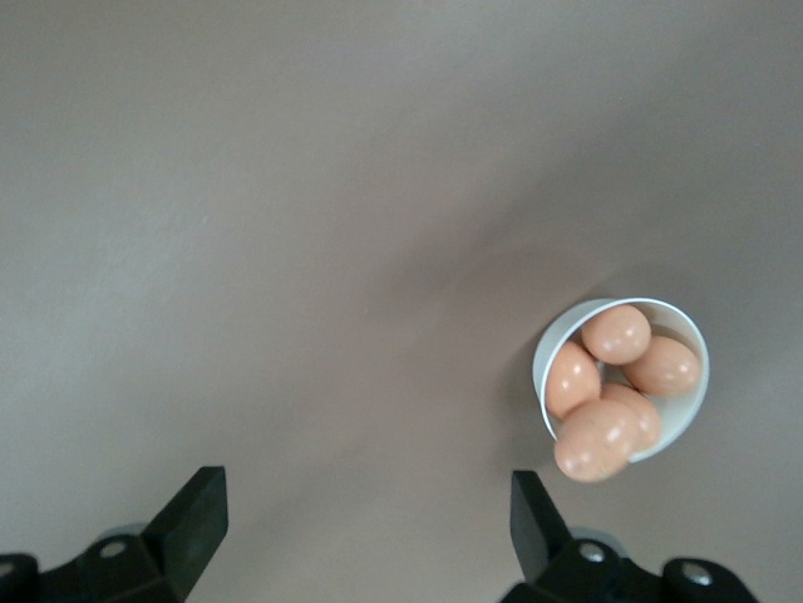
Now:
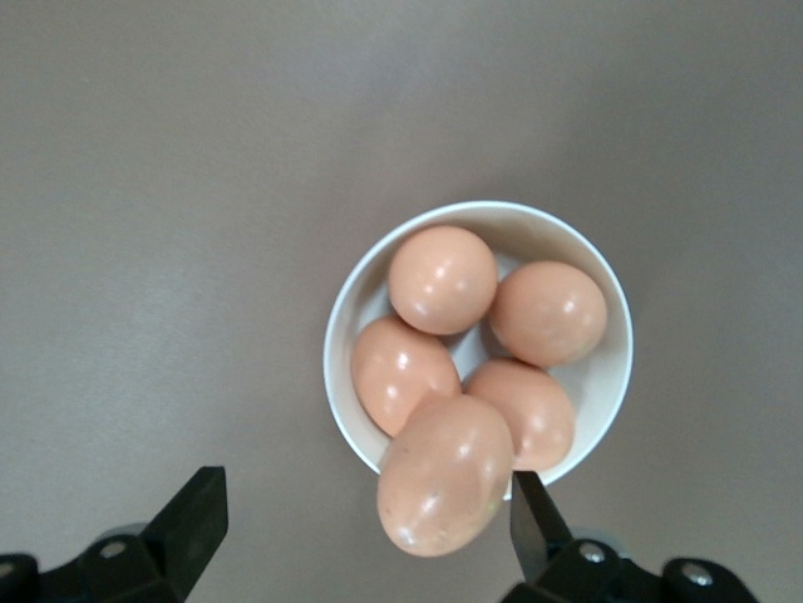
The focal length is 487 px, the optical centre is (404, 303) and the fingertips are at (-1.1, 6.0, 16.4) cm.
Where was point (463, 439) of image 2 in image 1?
[615, 424]
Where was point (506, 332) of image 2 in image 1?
[640, 371]
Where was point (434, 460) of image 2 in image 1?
[596, 432]
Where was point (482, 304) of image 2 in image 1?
[639, 355]
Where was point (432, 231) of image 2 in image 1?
[626, 308]
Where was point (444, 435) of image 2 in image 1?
[605, 420]
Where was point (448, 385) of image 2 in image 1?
[596, 392]
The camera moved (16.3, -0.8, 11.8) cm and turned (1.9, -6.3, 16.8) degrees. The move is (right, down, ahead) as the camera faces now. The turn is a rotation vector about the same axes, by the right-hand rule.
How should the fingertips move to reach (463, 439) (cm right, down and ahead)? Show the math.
In image 1: (615, 424)
Lens distortion: small
With the camera's turn undone = (615, 424) rotated by (-1.9, 6.3, -16.8) degrees = (714, 370)
Shift in x = 714 - 463 = 251 px
Pixels from centre = 714 - 404 = 310 px
Depth = (focal length * move right - pixels from centre * move ahead) / shift = (487 * 16.3 - 310 * 11.8) / 251 = (7938.1 - 3658) / 251 = 4280.1 / 251 = 17.1 cm
Right of the camera = (x - centre x) * depth / focal length = (463 - 404) * 17.1 / 487 = 2.1 cm
Down from the camera = (y - centre y) * depth / focal length = (439 - 303) * 17.1 / 487 = 4.8 cm
From the fingertips = (right, down, depth) - fingertips = (2.1, 4.8, 17.1) - (-1.1, 6.0, 16.4) = (3.2, -1.2, 0.7) cm
Is that point where the fingertips would close? maybe
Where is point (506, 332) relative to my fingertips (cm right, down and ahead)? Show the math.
In image 1: (640, 371)
Lens distortion: small
With the camera's turn undone = (640, 371) rotated by (-1.9, 6.3, -16.8) degrees = (723, 308)
Shift in x = 723 - 506 = 217 px
Pixels from centre = 723 - 404 = 319 px
Depth = (focal length * move right - pixels from centre * move ahead) / shift = (487 * 16.3 - 319 * 11.8) / 217 = (7938.1 - 3764.2) / 217 = 4173.9 / 217 = 19.2 cm
Right of the camera = (x - centre x) * depth / focal length = (506 - 404) * 19.2 / 487 = 4.0 cm
Down from the camera = (y - centre y) * depth / focal length = (332 - 303) * 19.2 / 487 = 1.1 cm
From the fingertips = (right, down, depth) - fingertips = (4.0, 1.1, 19.2) - (-1.1, 6.0, 16.4) = (5.1, -4.9, 2.8) cm
Is that point where the fingertips would close? no
